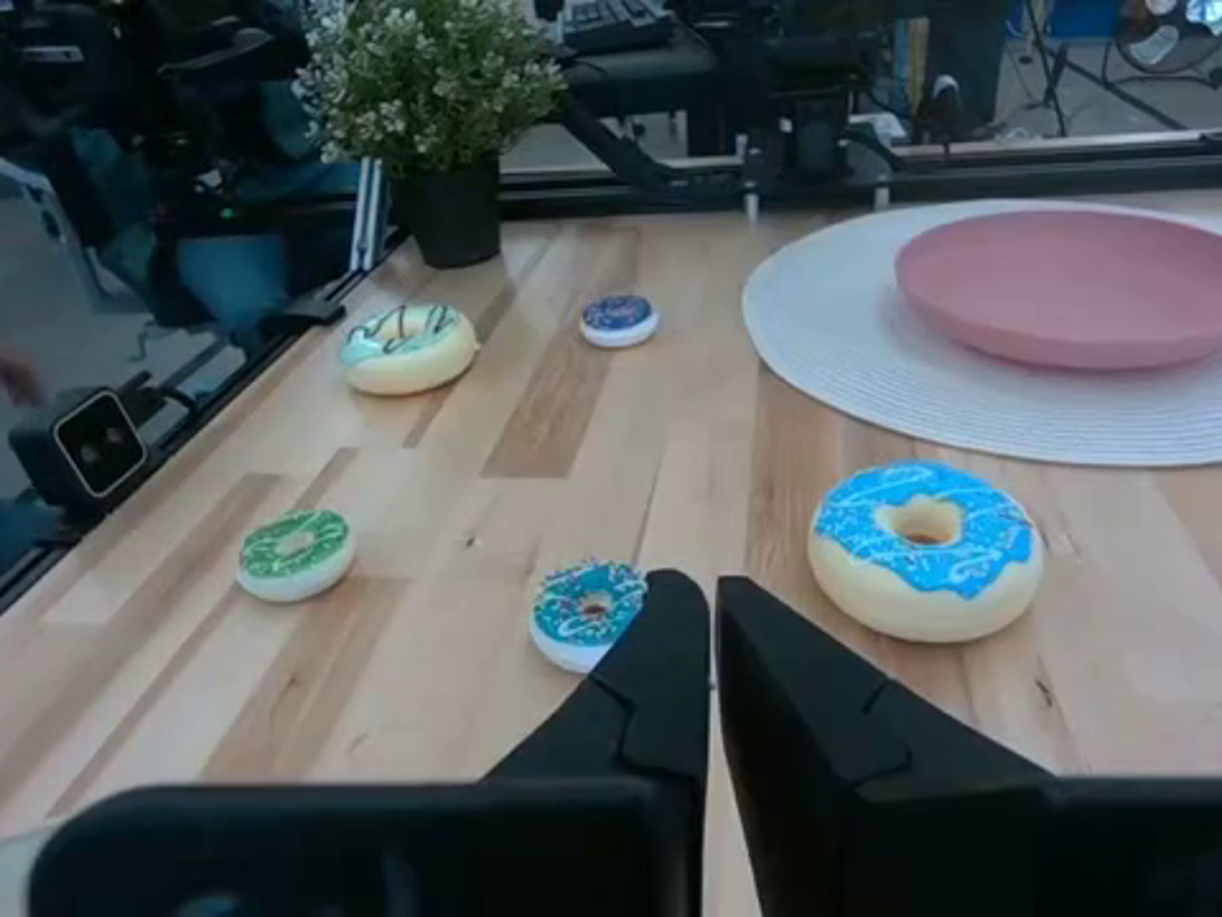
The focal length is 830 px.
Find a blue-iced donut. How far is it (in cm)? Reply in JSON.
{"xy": [884, 564], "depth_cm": 28.7}
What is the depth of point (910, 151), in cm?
73.7
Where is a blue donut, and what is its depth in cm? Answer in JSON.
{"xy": [963, 564], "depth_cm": 28.3}
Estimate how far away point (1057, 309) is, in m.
0.471
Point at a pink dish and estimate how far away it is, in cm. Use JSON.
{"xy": [1060, 289], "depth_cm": 49.2}
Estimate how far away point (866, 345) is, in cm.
47.7
